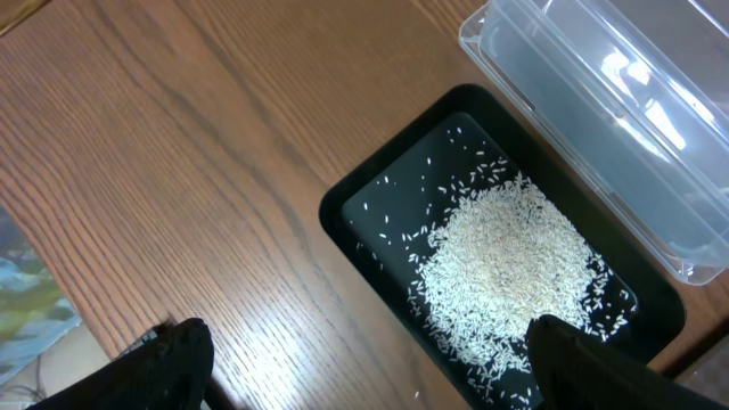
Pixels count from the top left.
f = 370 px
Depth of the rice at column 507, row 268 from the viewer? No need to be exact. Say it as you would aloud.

three hundred thirty-seven millimetres

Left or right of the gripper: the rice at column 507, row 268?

right

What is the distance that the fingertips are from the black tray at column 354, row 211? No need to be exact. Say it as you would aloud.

two hundred fifty-four millimetres

